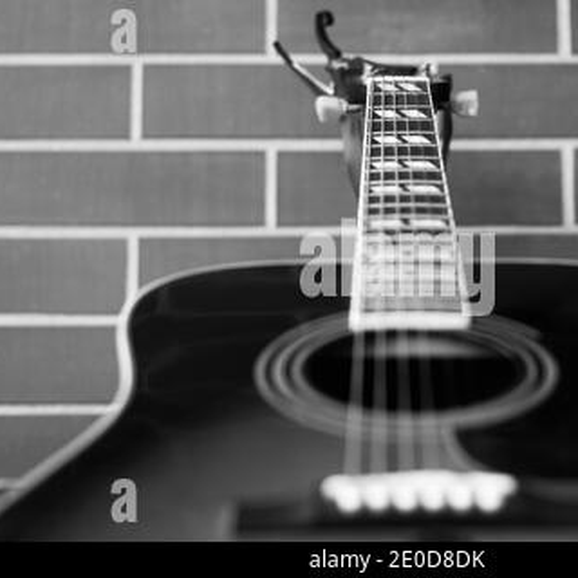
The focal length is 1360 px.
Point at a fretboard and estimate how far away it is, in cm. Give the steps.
Position in the image: (405, 217)
Edges: (398, 76), (410, 327)
Span in pixels = √((410 − 398)² + (327 − 76)²) = 251 px
Real span ≈ 13.1 cm
Distance from the camera = focal length × real span / span in pixels = 1360 × 13.1 / 251 = 71.0 cm
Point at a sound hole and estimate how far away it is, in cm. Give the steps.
Position in the image: (405, 372)
Edges: (257, 376), (553, 369)
Span in pixels = √((553 − 257)² + (376 − 369)²) = 296 px
Real span ≈ 13.9 cm
Distance from the camera = focal length × real span / span in pixels = 1360 × 13.9 / 296 = 63.9 cm
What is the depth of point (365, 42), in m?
0.923
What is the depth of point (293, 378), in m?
0.636
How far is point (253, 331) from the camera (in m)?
0.676
